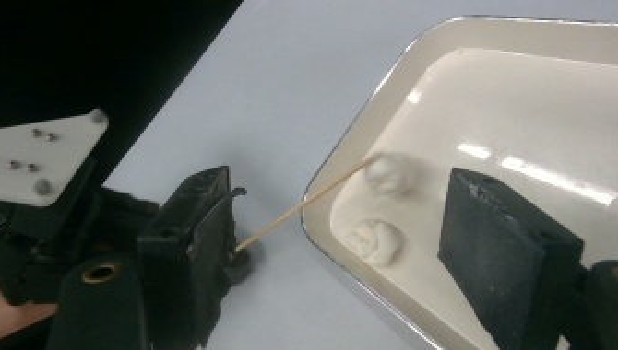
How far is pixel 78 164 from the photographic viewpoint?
0.18 m

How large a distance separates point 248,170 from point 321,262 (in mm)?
112

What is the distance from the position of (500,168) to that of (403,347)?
0.09 metres

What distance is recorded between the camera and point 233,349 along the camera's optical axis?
0.23 meters

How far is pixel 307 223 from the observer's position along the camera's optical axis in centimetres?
21.9

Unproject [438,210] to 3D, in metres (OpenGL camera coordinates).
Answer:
(0.062, -0.017, -0.194)

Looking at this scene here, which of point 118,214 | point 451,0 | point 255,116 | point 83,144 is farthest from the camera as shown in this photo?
point 255,116

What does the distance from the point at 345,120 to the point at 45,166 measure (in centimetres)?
17.3

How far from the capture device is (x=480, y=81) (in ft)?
0.70

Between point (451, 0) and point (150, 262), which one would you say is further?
point (451, 0)

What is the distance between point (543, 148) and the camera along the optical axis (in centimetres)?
17.9

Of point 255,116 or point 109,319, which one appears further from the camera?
point 255,116

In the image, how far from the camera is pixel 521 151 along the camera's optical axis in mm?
184

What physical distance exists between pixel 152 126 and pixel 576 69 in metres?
0.42

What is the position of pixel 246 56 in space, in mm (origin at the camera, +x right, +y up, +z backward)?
(-64, 120, -404)

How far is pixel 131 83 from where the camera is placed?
0.80 meters

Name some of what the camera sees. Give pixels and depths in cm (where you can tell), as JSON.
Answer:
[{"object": "tray", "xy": [436, 105], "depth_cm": 22.6}, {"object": "skewer", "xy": [299, 207]}]

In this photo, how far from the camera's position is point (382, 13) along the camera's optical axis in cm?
30.0
